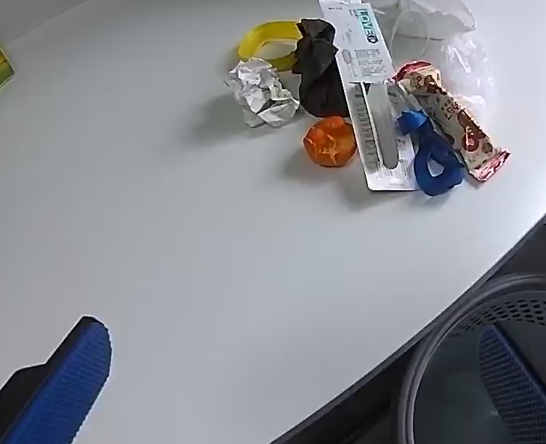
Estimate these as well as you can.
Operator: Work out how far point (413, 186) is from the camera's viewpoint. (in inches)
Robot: 14.4 inches
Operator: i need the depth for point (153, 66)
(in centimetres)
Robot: 50.6 centimetres
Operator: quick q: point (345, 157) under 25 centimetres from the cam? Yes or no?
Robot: no
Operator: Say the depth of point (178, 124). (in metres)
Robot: 0.446 metres
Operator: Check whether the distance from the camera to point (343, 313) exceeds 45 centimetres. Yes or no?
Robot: no
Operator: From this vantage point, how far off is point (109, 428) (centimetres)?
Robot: 28.8 centimetres
